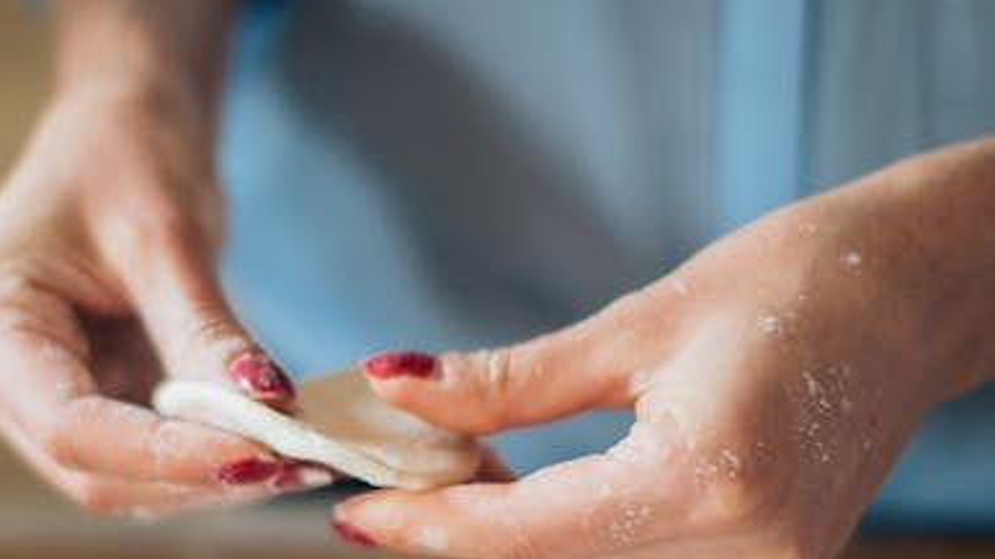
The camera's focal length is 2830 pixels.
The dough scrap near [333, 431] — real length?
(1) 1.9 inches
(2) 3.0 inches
(2) 3.0 inches
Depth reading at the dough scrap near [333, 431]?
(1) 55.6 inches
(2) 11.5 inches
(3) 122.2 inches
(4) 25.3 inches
(4) 25.3 inches
